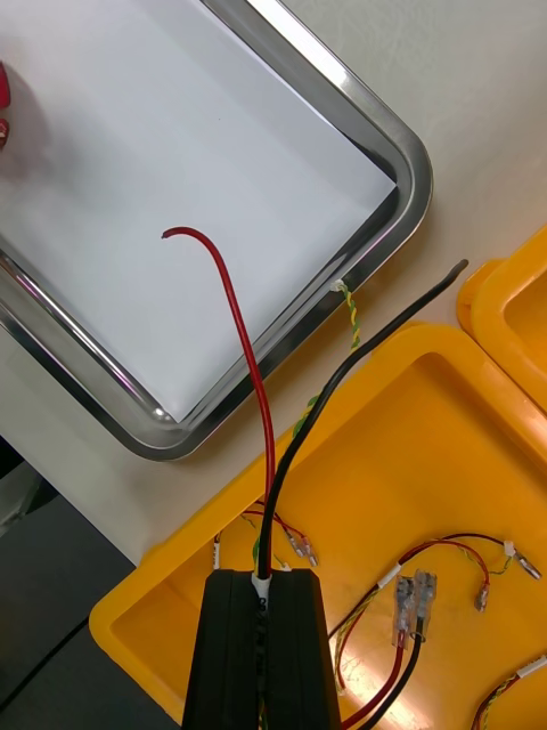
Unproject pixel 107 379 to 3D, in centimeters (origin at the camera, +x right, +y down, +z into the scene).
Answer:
(-11.0, 1.0, 31.7)

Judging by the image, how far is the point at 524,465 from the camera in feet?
0.940

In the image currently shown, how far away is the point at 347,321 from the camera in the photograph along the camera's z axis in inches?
11.46

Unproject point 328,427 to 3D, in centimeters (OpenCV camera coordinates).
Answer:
(3.4, 3.3, 23.8)

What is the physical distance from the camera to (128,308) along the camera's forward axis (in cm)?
31.3

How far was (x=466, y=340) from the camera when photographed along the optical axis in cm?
21.6

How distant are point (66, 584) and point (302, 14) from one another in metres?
1.367

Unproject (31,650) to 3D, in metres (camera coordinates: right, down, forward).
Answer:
(-0.676, 0.832, 1.293)

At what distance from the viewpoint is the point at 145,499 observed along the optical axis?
350mm

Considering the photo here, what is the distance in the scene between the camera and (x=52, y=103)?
0.292 metres

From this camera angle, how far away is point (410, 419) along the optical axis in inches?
11.58

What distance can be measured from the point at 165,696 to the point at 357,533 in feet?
0.556

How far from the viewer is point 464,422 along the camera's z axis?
0.946ft

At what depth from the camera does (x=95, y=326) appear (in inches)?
12.68

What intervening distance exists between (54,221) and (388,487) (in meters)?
0.294

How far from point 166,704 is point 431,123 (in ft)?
1.330

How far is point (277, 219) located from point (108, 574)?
3.915 feet

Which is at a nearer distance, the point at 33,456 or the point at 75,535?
the point at 33,456

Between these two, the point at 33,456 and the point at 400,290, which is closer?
the point at 400,290

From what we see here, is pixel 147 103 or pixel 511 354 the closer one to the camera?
pixel 511 354

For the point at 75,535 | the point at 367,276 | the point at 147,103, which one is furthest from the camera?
the point at 75,535

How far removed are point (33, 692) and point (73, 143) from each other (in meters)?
1.638

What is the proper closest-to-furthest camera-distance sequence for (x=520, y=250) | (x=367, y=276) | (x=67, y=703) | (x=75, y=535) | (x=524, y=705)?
(x=520, y=250), (x=367, y=276), (x=524, y=705), (x=75, y=535), (x=67, y=703)
